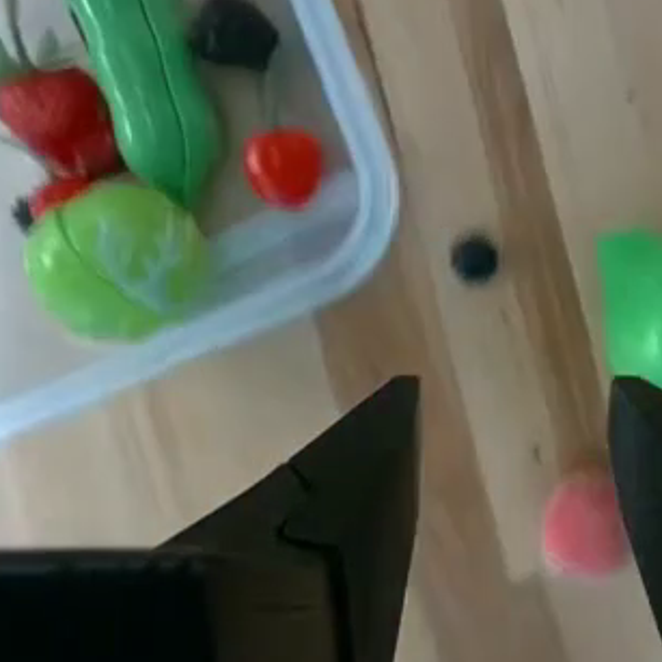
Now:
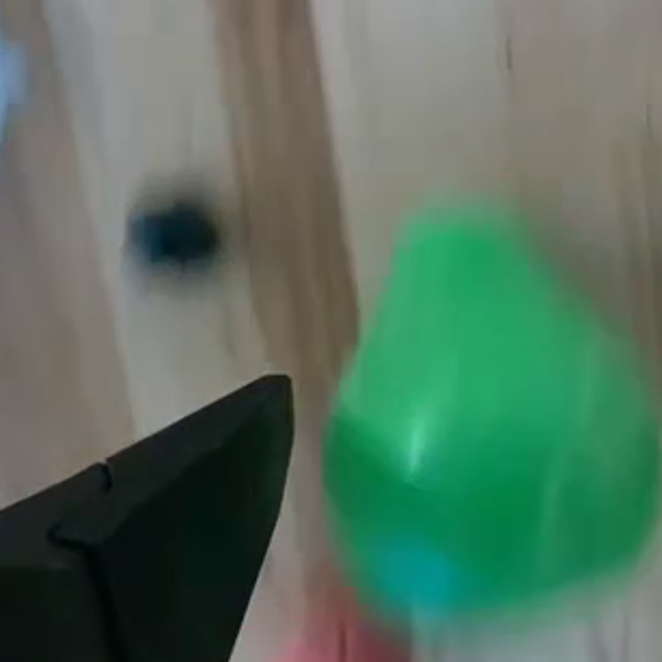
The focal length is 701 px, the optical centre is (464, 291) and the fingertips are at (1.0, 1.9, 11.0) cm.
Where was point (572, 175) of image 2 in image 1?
out of view
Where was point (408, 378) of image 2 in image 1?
[638, 311]
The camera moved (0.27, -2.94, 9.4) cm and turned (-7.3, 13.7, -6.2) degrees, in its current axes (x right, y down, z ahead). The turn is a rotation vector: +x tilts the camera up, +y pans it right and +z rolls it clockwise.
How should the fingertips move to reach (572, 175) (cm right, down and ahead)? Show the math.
Match in image 1: out of view, so can't triangulate
Estimated depth: about 12.3 cm
Right of the camera = (x - centre x) * depth / focal length = (572 - 464) * 12.3 / 701 = 1.9 cm
Down from the camera = (y - centre y) * depth / focal length = (175 - 291) * 12.3 / 701 = -2.0 cm
From the fingertips = (right, down, depth) - fingertips = (1.9, -2.0, 12.3) - (1.0, 1.9, 11.0) = (0.9, -3.9, 1.3) cm
Would closing now pinch that exact spot? no
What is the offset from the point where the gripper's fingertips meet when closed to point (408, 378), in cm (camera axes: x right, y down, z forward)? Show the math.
Match in image 1: (638, 311)
Lens distortion: small
Corrected for the turn = (638, 311) rotated by (7.3, -13.7, 6.2) degrees = (469, 231)
Disparity in y = 231 - 378 = -147 px
Pixels from centre = 231 - 291 = -60 px
Depth = (focal length * move down - pixels from centre * move ahead) / disparity = (701 * (-2.94) - (-60) * 9.4) / (-147) = (-2060.94 - (-564)) / (-147) = -1496.94 / (-147) = 10.2 cm
Right of the camera = (x - centre x) * depth / focal length = (408 - 464) * 10.2 / 701 = -0.8 cm
Down from the camera = (y - centre y) * depth / focal length = (378 - 291) * 10.2 / 701 = 1.3 cm
From the fingertips = (right, down, depth) - fingertips = (-0.8, 1.3, 10.2) - (1.0, 1.9, 11.0) = (-1.8, -0.6, -0.8) cm
Would closing now pinch that exact spot? yes
